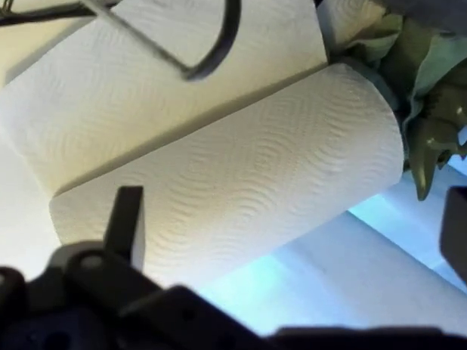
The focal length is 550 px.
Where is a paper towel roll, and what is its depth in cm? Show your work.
Position in the image: (273, 169)
Endpoints: (203, 127), (263, 253)
Size in the image = √((263 − 203)² + (253 − 127)²) = 140 px
Real size ≈ 11.6 cm
Distance = focal length × real size ÷ size in the image = 550 × 11.6 ÷ 140 = 45.6 cm
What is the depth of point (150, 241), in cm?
41.7
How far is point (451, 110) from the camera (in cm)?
54.7
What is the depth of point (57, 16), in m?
0.409
